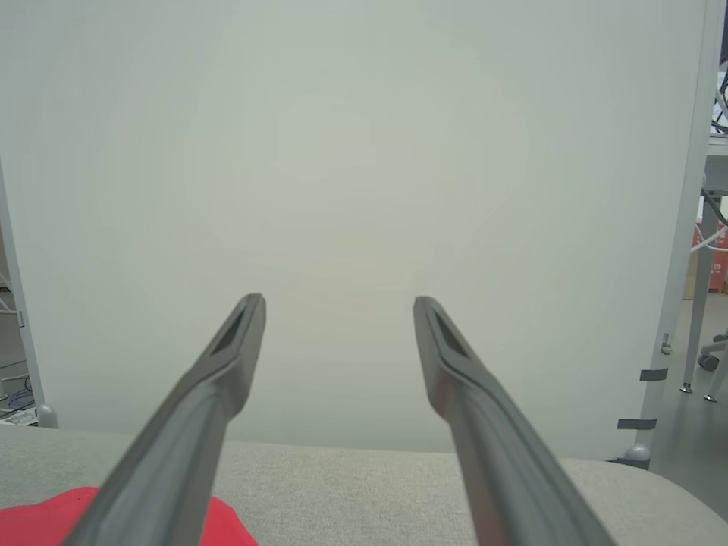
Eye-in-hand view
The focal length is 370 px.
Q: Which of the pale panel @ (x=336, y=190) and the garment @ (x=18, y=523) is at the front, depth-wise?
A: The garment
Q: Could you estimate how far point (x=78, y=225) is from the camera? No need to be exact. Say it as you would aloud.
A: Six hundred forty-eight millimetres
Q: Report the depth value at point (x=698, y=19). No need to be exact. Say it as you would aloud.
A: Five hundred fifty-four millimetres
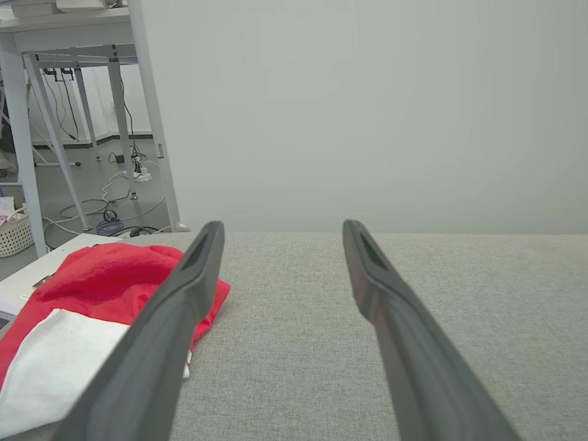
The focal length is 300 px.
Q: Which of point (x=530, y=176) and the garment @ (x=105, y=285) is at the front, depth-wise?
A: The garment @ (x=105, y=285)
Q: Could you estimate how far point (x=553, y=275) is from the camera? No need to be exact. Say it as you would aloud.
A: Three hundred eighty-three millimetres
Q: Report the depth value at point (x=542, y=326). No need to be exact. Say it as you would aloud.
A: Three hundred seven millimetres
